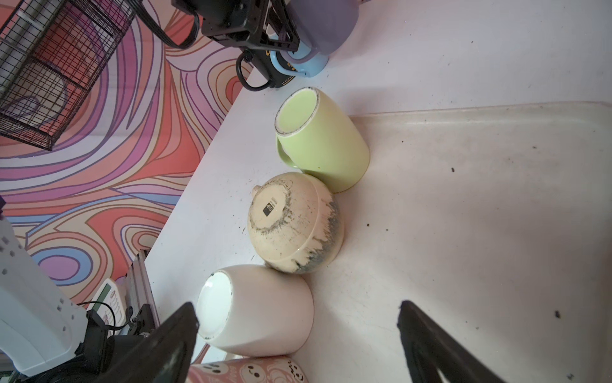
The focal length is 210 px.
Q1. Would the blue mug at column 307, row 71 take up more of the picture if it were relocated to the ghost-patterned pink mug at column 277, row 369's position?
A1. yes

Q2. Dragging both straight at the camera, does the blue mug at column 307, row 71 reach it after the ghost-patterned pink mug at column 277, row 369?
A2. yes

